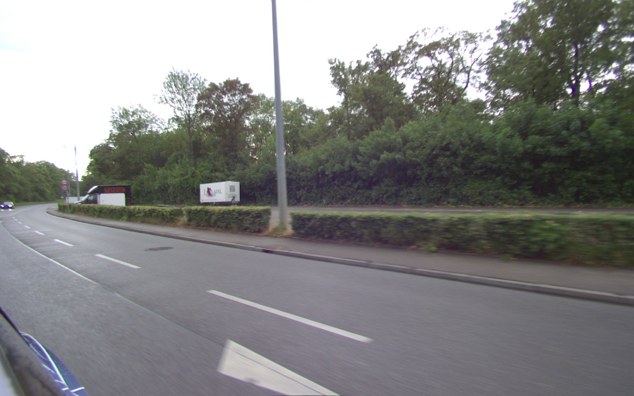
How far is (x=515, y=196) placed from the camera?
20.9m

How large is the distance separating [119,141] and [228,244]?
5842cm

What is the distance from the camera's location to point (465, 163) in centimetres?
2259

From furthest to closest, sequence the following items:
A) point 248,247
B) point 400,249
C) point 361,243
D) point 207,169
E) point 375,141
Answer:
point 207,169
point 375,141
point 248,247
point 361,243
point 400,249

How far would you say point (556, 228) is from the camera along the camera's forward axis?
20.4ft

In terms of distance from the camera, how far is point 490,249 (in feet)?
23.1

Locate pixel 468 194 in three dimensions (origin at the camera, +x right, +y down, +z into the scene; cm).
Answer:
(1055, -12, 2229)

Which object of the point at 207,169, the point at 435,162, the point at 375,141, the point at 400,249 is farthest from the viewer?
the point at 207,169

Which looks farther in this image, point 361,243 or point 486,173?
point 486,173

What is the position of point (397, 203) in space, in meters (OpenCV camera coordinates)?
(6.92, 0.48, 26.78)

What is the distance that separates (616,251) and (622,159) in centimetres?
1661

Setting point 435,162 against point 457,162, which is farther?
point 435,162

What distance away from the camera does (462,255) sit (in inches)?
282

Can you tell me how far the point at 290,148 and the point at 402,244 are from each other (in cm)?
3736

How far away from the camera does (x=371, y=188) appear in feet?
95.9

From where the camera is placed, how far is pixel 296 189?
35.2 metres

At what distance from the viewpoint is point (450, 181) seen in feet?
83.7

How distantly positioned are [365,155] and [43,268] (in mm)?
22388

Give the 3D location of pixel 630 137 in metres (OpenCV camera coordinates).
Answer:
(16.70, -3.04, 17.26)

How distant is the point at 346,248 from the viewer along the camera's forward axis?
8784mm

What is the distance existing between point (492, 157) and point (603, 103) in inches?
234

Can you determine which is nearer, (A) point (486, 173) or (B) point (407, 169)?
(A) point (486, 173)

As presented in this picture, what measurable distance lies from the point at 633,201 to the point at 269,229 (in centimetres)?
2052
